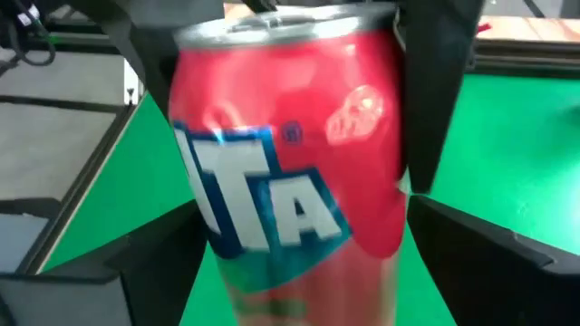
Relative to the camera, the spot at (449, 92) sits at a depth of 0.057 m.
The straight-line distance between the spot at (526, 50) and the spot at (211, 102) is 0.570 m.
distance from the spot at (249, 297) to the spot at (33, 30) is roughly 0.615 m
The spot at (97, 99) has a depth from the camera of 0.406 m.
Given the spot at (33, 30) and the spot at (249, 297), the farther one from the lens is the spot at (33, 30).
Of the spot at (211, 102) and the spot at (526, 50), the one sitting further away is the spot at (526, 50).
